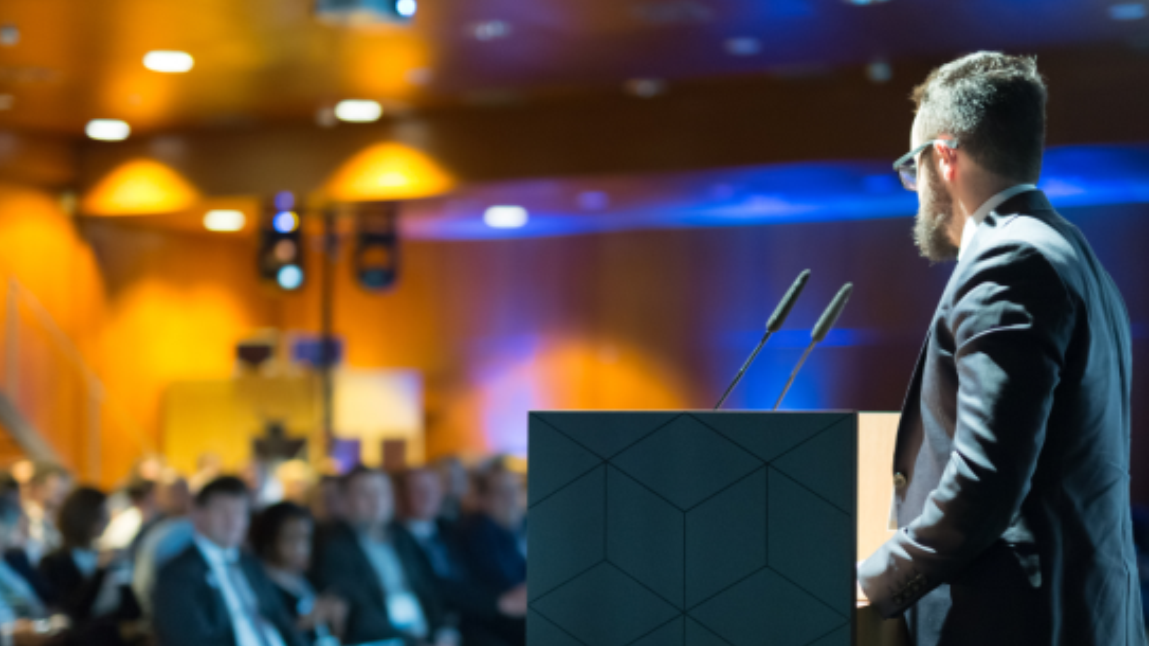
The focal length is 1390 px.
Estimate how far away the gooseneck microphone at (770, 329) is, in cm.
187.9
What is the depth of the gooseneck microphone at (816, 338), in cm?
187.4
